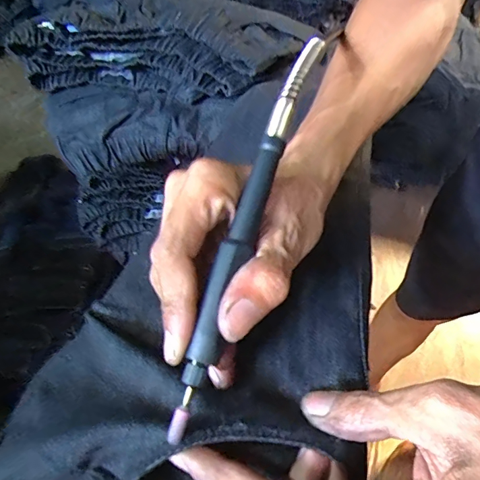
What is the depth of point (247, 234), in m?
0.20
